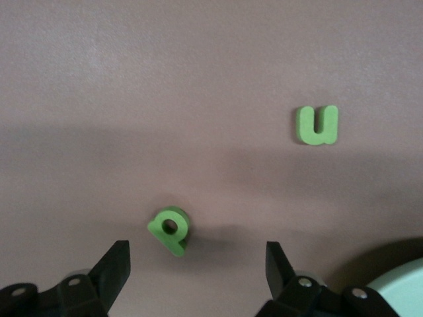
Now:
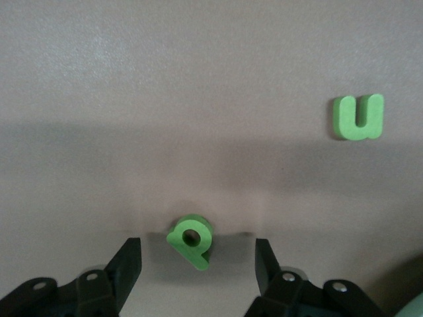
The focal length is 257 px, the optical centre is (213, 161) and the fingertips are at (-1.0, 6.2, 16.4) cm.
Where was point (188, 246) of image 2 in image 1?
[167, 234]
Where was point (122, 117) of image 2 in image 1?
[112, 119]
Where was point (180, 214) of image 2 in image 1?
[161, 205]
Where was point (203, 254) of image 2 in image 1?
[180, 242]
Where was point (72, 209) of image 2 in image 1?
[65, 198]
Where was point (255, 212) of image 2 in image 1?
[228, 206]
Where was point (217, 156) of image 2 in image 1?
[195, 155]
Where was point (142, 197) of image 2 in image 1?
[128, 189]
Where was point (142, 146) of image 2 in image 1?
[129, 144]
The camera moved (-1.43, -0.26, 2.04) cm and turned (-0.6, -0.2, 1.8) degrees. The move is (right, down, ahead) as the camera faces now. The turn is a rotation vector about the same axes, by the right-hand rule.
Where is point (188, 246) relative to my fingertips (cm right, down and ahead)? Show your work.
Match in image 1: (167, 234)
Lens distortion: small
Without the rotation = (167, 234) rotated by (0.6, 0.2, -1.8) degrees = (170, 232)
Shift in x = 170 − 188 = -18 px
Pixels from centre = 170 − 213 = -43 px
Depth = (focal length × move right − pixels from centre × move ahead) ÷ shift = (257 × (-1.43) − (-43) × 2.04) ÷ (-18) = (-367.51 − (-87.72)) ÷ (-18) = -279.79 ÷ (-18) = 15.5 cm
Right of the camera = (x − centre x) × depth ÷ focal length = (188 − 213) × 15.5 ÷ 257 = -1.5 cm
Down from the camera = (y − centre y) × depth ÷ focal length = (246 − 161) × 15.5 ÷ 257 = 5.1 cm
Offset = (right, down, depth) − fingertips = (-1.5, 5.1, 15.5) − (-1.0, 6.2, 16.4) = (-0.5, -1.1, -0.9) cm
Between the fingers? maybe
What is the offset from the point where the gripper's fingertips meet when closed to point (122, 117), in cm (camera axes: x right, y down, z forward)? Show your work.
Match in image 1: (112, 119)
Lens distortion: small, but the parallax is too slight for a reliable depth
Estimated depth ≈ 14.7 cm
Right of the camera = (x − centre x) × depth ÷ focal length = (122 − 213) × 14.7 ÷ 257 = -5.2 cm
Down from the camera = (y − centre y) × depth ÷ focal length = (117 − 161) × 14.7 ÷ 257 = -2.5 cm
Offset = (right, down, depth) − fingertips = (-5.2, -2.5, 14.7) − (-1.0, 6.2, 16.4) = (-4.2, -8.7, -1.7) cm
Between the fingers? no
